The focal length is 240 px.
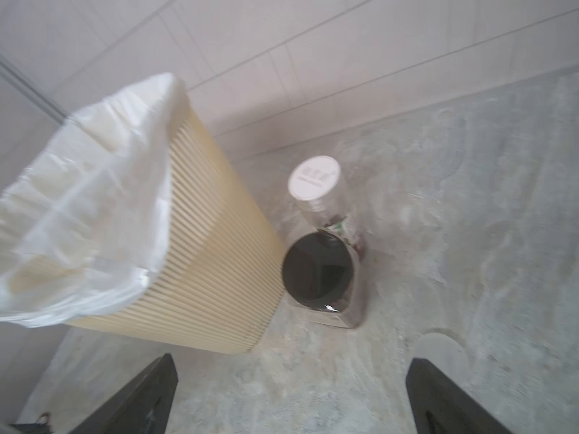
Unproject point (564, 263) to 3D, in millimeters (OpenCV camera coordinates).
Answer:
(308, 49, 269)

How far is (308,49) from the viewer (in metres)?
0.482

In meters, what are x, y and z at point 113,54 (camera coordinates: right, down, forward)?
(-0.382, -0.329, 0.548)

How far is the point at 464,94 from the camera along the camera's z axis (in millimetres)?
497

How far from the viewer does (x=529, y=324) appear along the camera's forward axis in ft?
0.833

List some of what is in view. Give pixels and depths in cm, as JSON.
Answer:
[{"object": "white-lidded jar", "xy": [314, 176], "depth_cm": 27.8}, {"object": "black-lidded jar", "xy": [316, 271], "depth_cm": 28.2}, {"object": "cream ribbed bin", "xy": [208, 263], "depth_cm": 26.5}, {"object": "pale round disc", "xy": [442, 349], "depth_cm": 27.4}]

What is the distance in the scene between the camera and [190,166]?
0.235 meters

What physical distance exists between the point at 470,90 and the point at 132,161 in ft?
1.959

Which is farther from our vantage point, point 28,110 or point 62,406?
point 28,110

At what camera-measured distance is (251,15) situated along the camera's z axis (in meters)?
0.454

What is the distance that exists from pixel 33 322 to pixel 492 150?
0.563m

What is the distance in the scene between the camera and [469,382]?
0.250m

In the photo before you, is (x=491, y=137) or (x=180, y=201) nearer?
(x=180, y=201)

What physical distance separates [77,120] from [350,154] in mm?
445

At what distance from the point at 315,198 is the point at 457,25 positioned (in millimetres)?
410

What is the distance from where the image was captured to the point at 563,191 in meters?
0.309

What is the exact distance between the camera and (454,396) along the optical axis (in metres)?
0.071

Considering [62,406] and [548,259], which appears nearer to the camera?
[548,259]
